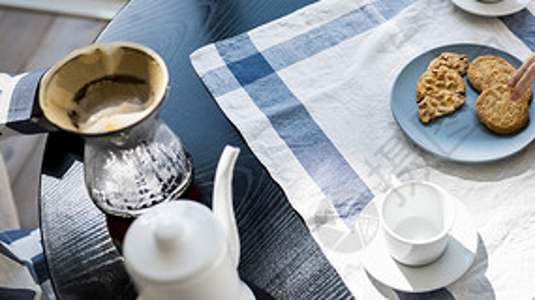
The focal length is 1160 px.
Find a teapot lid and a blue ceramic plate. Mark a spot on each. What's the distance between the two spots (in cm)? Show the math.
Teapot lid: pixel (173, 242), depth: about 107.9 cm
Blue ceramic plate: pixel (464, 120), depth: about 141.7 cm
Difference across the image: about 30.8 cm
Depth difference = 141.7 - 107.9 = 33.8 cm
Total distance = sqrt(difference across the image^2 + depth difference^2) = sqrt(30.8^2 + 33.8^2) = 45.7 cm
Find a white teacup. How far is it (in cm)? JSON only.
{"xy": [415, 222], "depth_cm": 128.9}
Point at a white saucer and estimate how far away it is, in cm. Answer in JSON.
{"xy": [417, 274], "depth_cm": 126.0}
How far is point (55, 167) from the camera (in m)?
1.38
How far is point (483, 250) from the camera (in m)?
1.29
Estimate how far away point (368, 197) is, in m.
1.34
